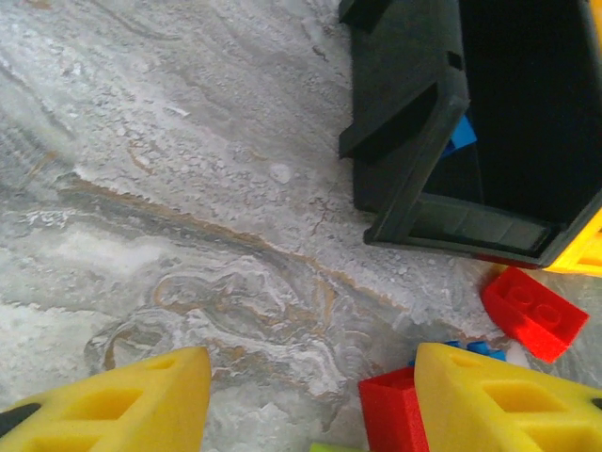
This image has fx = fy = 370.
Closer to the TCP: the red brick at column 393, row 411 or the black bin at column 422, row 123?
the red brick
